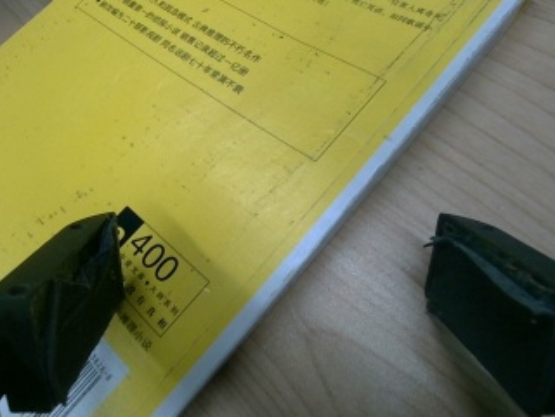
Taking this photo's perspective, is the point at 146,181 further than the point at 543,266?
Yes

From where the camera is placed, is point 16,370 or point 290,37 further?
point 290,37

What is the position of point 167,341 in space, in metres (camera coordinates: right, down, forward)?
(-0.029, 0.035, 0.096)

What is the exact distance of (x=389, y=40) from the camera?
4.82 inches

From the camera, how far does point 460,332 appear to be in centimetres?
8.0

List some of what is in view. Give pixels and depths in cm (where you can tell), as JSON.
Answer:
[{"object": "white label", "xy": [87, 379]}, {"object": "yellow book", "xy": [162, 131], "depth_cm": 10.9}]

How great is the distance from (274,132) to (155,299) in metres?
0.059

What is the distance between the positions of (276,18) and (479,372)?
123mm

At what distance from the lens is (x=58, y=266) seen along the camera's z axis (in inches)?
2.46

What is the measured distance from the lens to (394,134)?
0.110 m

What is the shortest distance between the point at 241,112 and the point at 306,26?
39 millimetres

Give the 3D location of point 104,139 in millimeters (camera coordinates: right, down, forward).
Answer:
(-53, -21, 111)

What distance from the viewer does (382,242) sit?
11.2 centimetres

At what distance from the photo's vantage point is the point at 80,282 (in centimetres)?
6.8

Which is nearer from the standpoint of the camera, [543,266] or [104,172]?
[543,266]

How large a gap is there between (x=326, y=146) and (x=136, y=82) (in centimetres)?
6.9

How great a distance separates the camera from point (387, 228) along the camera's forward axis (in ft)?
0.372

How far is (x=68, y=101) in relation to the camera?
0.123m
